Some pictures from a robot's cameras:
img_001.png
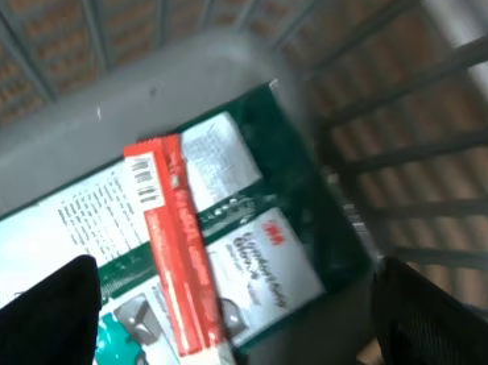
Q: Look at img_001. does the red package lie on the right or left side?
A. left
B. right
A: A
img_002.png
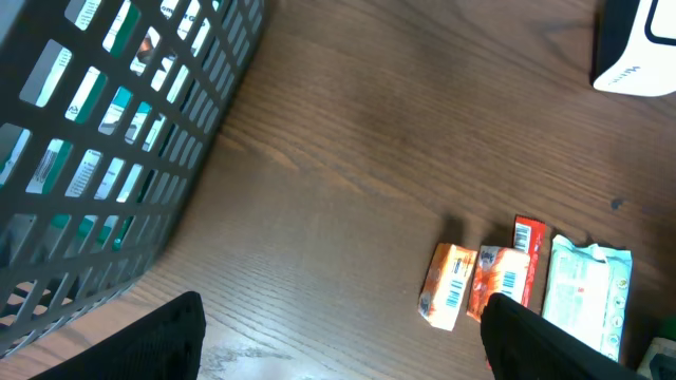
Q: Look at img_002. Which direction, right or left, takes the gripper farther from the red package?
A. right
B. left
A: B
